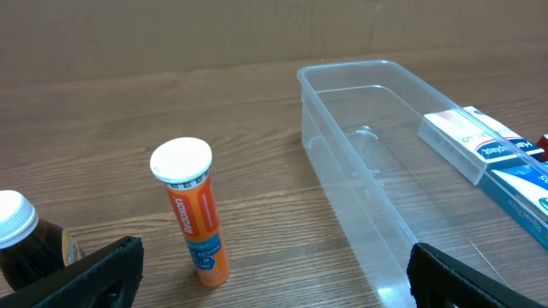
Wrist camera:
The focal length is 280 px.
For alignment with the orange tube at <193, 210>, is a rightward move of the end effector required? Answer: No
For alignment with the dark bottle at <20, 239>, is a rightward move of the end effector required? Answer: No
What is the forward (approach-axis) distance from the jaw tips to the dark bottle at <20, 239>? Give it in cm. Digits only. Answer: 5.2
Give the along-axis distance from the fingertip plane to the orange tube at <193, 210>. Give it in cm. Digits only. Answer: 6.3
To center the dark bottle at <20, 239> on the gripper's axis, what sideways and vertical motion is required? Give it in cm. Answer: 14.8 to the left, 4.4 down
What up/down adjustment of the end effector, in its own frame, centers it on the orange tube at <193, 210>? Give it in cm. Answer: 3.0 down
